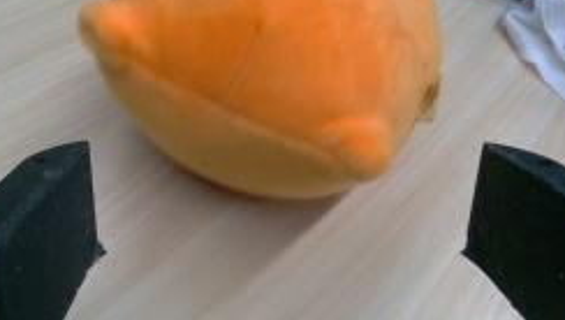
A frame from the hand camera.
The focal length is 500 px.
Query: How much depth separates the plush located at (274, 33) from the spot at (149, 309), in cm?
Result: About 2.9 cm
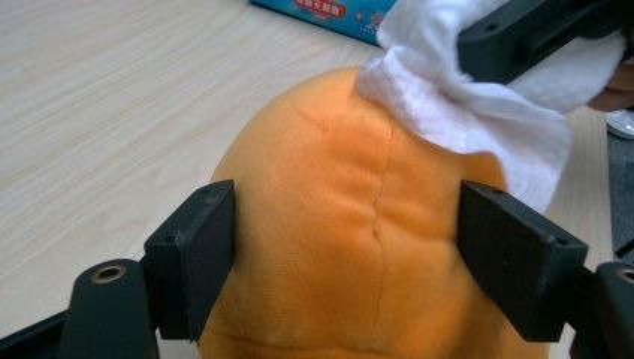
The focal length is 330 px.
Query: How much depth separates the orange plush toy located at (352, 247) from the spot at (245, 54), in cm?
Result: About 21.1 cm
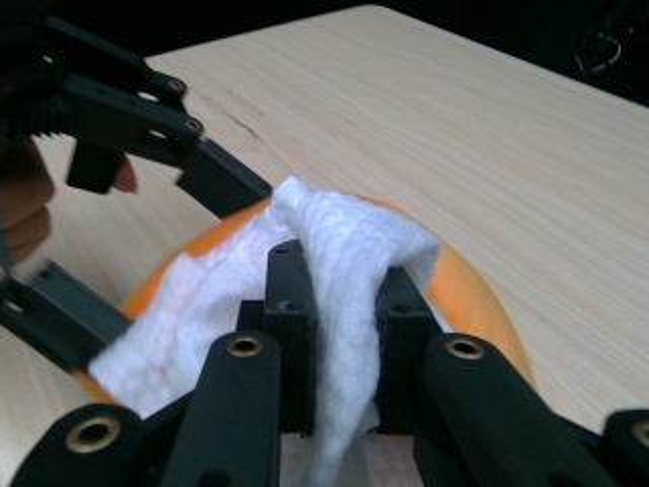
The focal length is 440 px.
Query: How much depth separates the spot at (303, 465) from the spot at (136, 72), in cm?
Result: About 8.4 cm
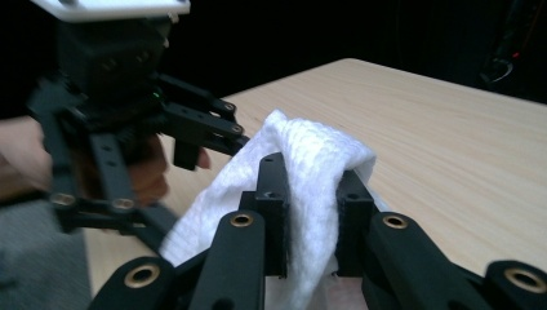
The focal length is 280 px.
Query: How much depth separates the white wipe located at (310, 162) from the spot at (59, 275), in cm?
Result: About 93.1 cm
